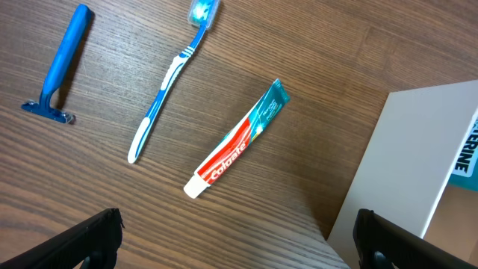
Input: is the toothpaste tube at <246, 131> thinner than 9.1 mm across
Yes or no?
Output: No.
